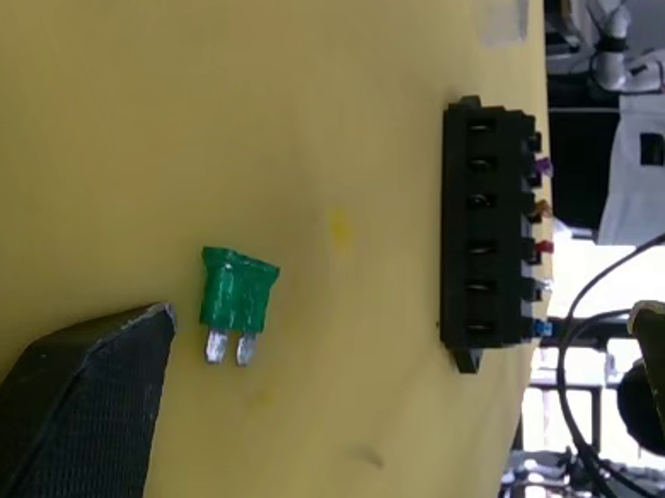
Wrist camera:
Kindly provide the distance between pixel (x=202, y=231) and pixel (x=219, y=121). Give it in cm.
roughly 2.0 cm

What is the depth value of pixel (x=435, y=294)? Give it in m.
About 0.260 m.

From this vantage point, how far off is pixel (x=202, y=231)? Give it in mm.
Roughly 112 mm from the viewpoint.

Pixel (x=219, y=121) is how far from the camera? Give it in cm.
Depth: 11.7 cm.

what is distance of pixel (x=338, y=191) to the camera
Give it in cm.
About 16.3 cm from the camera.

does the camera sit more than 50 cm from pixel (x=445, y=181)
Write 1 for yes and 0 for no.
0

